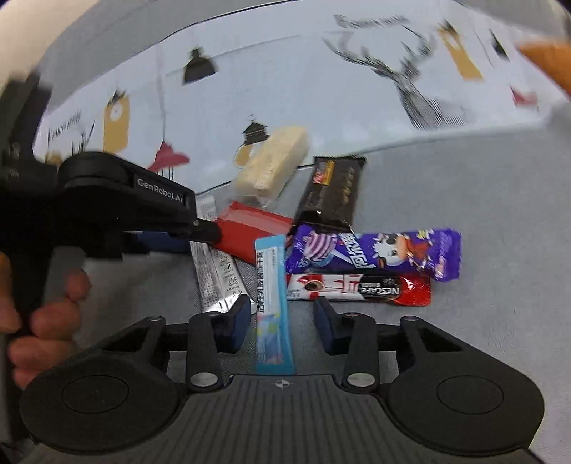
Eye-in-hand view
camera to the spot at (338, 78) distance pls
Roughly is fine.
32 cm
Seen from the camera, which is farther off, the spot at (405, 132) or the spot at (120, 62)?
The spot at (120, 62)
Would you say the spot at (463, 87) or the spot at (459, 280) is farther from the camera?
The spot at (463, 87)
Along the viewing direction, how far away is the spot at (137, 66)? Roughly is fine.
35 cm
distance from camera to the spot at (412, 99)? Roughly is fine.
31 cm
